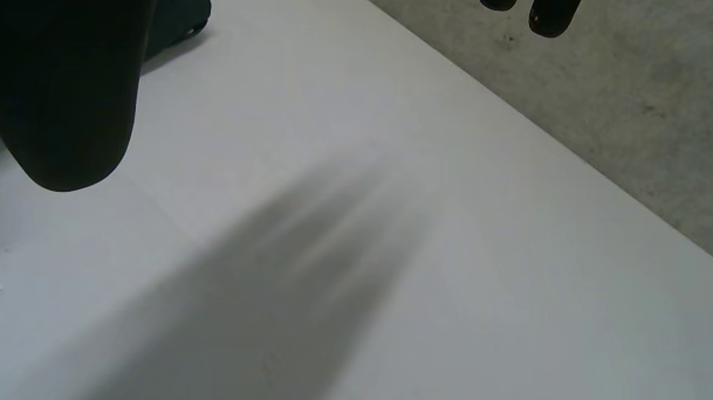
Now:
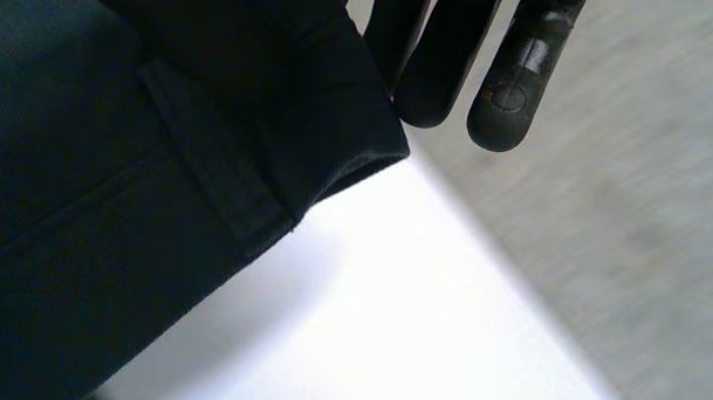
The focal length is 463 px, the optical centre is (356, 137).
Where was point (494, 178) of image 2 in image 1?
[519, 57]
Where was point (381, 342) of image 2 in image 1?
[450, 182]
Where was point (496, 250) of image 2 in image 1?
[536, 122]
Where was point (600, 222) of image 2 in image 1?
[623, 70]
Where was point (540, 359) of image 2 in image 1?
[593, 199]
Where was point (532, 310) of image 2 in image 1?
[579, 166]
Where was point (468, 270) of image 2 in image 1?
[513, 138]
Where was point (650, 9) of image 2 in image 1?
out of view
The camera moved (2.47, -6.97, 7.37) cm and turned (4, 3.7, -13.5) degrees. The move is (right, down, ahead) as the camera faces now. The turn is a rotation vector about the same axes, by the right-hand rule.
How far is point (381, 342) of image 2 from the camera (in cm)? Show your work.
Same point in image 1: (450, 182)
Lens distortion: small
With the camera's turn undone = (450, 182) rotated by (-4, -3.7, 13.5) degrees = (403, 231)
Shift in y = 231 - 342 = -111 px
Pixels from centre = 231 - 137 = 94 px
Depth = (focal length * move down - pixels from centre * move ahead) / shift = (463 * (-6.97) - 94 * 7.37) / (-111) = (-3227.11 - 692.78) / (-111) = -3919.89 / (-111) = 35.3 cm
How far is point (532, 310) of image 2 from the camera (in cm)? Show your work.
Same point in image 1: (579, 166)
Lens distortion: small
With the camera's turn undone = (579, 166) rotated by (-4, -3.7, 13.5) degrees = (529, 244)
Shift in y = 244 - 310 = -66 px
Pixels from centre = 244 - 137 = 107 px
Depth = (focal length * move down - pixels from centre * move ahead) / shift = (463 * (-6.97) - 107 * 7.37) / (-66) = (-3227.11 - 788.59) / (-66) = -4015.7 / (-66) = 60.8 cm
